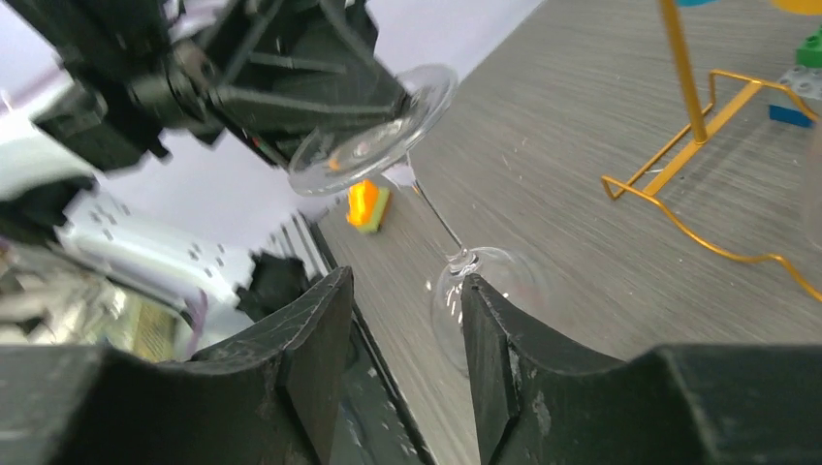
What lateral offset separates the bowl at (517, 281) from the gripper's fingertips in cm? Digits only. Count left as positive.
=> -12.0
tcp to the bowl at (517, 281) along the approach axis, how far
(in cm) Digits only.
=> 17.8
